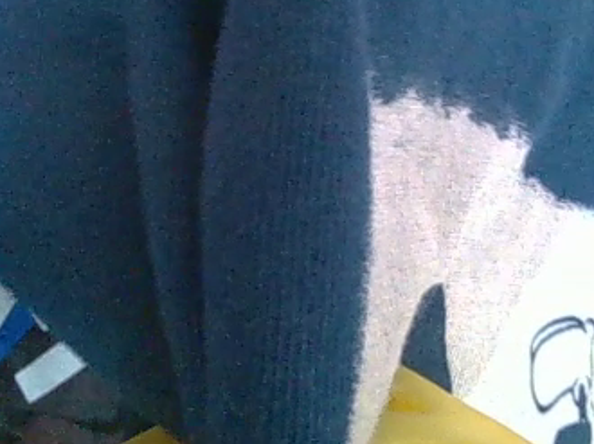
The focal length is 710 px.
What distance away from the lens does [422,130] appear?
77 millimetres

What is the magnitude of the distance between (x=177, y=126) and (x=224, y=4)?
12 millimetres

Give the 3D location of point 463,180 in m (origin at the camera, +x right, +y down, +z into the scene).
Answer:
(0.020, -0.005, 0.085)

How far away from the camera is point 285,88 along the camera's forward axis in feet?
0.19

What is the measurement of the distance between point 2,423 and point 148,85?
8.6 cm

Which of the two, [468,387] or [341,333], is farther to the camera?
[468,387]

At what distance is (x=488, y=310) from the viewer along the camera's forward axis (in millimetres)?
97

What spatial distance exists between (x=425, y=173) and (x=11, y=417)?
8.8 centimetres

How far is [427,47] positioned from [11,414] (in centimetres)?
9.6

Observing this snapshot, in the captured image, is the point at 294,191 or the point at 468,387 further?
the point at 468,387

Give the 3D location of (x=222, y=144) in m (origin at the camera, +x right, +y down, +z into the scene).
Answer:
(-0.006, -0.007, 0.059)

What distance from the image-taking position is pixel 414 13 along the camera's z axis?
0.240ft

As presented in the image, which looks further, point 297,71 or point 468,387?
point 468,387

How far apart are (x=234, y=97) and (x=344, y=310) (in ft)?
0.07

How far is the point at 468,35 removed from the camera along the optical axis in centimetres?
8.1

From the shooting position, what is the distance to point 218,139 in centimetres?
6.0

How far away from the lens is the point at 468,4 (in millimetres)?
80

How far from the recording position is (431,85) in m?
0.08

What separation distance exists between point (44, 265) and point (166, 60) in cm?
2.6

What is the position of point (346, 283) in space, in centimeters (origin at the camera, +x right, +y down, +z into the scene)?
(0.4, 0.5, 5.9)

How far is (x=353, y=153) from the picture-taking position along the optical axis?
60 millimetres
